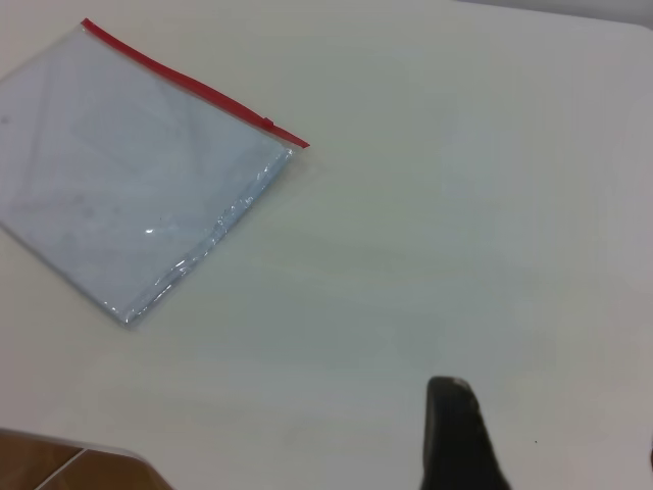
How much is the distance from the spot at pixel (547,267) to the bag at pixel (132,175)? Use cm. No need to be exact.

About 39cm.

